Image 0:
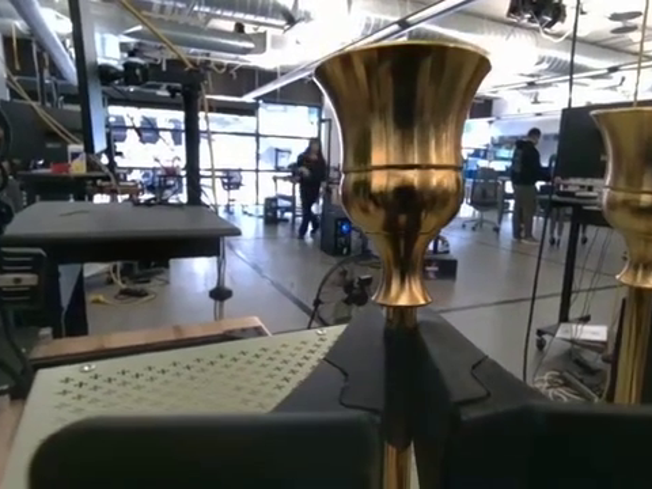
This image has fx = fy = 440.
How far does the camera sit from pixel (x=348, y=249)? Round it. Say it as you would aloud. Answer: Sixteen feet.
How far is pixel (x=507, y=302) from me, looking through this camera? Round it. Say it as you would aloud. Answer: Twelve feet.
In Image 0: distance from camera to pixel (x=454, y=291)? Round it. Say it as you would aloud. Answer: Thirteen feet.
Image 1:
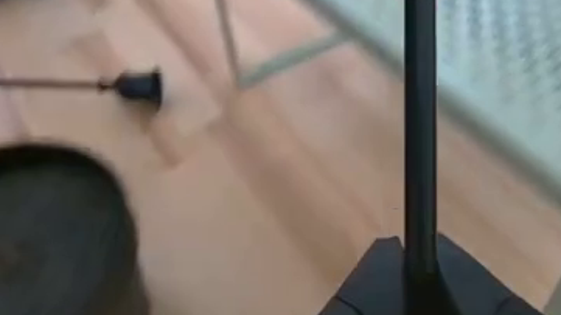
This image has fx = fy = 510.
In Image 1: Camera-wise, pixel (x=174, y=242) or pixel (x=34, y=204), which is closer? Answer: Pixel (x=34, y=204).
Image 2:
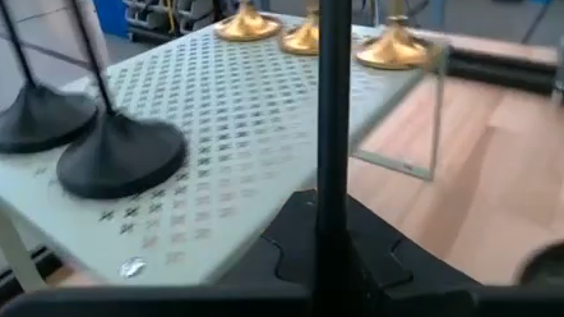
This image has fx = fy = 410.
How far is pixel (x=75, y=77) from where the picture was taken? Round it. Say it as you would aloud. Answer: Nine feet.
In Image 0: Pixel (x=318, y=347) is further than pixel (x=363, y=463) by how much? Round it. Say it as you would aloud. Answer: One foot.
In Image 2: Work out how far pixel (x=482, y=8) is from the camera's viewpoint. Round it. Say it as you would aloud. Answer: Eleven feet.
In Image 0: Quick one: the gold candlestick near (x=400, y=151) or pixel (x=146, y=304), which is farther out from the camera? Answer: Pixel (x=146, y=304).
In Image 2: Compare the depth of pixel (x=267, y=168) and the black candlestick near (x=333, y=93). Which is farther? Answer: Pixel (x=267, y=168).
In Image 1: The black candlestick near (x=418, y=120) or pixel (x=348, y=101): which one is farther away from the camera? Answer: Pixel (x=348, y=101).
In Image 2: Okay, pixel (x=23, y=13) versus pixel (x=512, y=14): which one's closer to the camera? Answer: Pixel (x=512, y=14).
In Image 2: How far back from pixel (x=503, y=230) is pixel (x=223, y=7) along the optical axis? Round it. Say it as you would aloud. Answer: Nine feet.
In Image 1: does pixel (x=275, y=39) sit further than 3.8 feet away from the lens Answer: Nope.
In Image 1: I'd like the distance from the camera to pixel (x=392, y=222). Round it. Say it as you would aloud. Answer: One foot.
